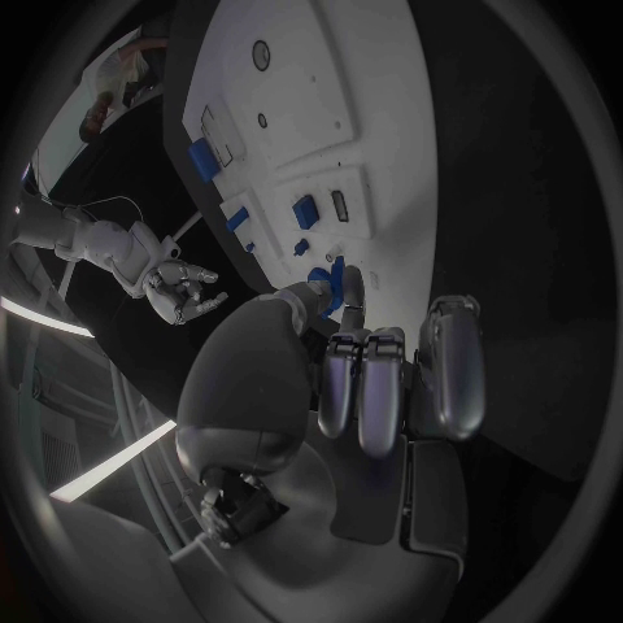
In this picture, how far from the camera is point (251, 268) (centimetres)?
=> 49.9 cm
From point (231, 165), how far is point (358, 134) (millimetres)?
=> 211 mm
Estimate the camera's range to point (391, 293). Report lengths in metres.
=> 0.191 m
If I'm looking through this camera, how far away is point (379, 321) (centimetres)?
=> 23.4 cm
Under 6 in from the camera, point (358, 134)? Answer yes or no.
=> yes
